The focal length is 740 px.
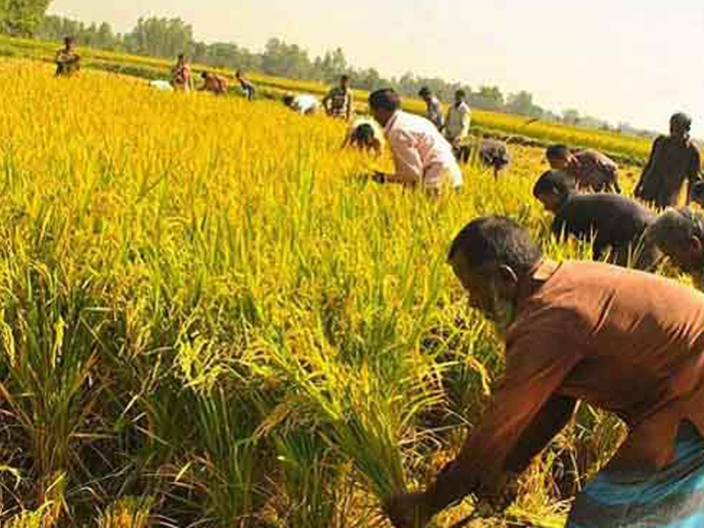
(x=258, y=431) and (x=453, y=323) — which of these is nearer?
(x=258, y=431)

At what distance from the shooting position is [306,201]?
3.49 metres

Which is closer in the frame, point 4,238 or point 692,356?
point 692,356

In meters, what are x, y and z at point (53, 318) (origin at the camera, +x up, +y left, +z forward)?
(-0.17, 0.93, 2.27)

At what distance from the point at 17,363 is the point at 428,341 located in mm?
1369

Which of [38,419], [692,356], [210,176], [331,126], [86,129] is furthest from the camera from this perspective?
[331,126]

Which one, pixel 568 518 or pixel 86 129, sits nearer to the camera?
pixel 568 518

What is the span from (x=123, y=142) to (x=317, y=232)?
2.66 m

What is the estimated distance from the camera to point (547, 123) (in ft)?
144

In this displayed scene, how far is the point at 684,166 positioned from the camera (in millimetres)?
6507

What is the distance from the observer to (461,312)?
2.67m

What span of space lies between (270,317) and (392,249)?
901 millimetres

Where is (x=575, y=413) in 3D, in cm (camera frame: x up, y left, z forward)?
(-53, -78, 265)

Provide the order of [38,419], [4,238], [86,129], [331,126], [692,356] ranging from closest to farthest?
[692,356], [38,419], [4,238], [86,129], [331,126]

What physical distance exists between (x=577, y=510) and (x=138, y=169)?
2821mm

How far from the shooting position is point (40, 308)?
2.32 meters

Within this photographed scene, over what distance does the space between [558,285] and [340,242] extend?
118 centimetres

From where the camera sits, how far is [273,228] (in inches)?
116

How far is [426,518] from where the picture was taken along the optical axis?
1.72 m

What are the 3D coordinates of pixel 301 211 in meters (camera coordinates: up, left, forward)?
(0.23, 0.22, 3.27)

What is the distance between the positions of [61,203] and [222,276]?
99 centimetres

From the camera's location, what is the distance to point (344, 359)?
217 cm

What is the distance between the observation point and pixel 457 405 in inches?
105
